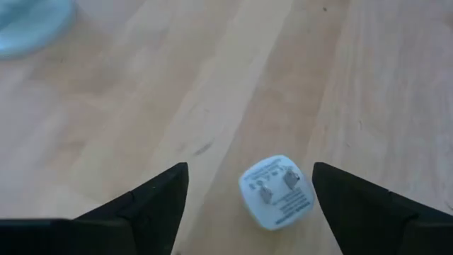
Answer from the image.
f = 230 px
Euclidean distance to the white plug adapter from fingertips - 1.6 cm
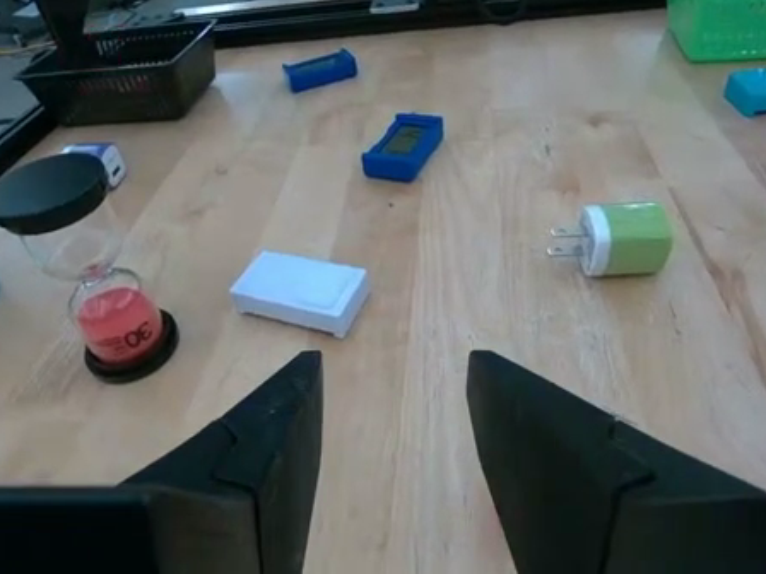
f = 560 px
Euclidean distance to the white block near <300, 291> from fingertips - 15.9 cm
